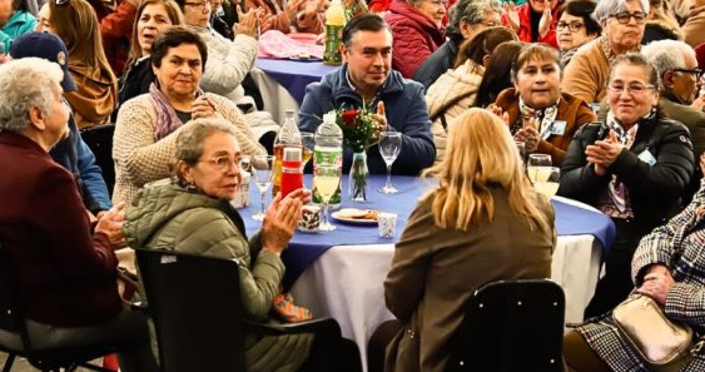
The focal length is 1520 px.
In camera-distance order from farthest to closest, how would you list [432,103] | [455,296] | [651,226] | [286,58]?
[286,58], [432,103], [651,226], [455,296]

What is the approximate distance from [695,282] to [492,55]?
6.51 ft

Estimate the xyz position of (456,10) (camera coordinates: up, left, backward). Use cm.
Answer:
(88, -52, -763)

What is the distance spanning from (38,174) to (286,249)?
752mm

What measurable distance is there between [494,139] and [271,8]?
213 inches

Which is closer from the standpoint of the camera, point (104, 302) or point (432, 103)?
point (104, 302)

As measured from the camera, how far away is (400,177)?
5.67 metres

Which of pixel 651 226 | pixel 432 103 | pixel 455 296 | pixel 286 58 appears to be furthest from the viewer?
pixel 286 58

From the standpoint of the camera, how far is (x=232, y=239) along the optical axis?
14.0ft

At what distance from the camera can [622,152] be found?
5321mm

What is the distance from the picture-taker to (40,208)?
4.44 m

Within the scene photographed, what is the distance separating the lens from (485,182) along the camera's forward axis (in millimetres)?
4218

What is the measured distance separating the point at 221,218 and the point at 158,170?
117 cm

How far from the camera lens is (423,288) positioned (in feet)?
14.0

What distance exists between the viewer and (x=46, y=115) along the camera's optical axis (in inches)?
184

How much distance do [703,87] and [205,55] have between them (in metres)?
2.20

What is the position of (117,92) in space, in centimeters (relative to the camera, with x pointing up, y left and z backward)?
(42, 105, -685)

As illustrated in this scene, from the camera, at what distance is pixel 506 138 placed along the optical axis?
4.25 meters

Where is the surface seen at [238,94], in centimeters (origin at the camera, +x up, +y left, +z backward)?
(43, 54, -723)

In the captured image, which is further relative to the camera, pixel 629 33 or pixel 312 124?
pixel 629 33

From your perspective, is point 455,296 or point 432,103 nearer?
point 455,296

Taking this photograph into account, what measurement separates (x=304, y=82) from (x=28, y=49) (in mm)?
2324

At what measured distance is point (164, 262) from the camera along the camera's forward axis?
13.6 ft
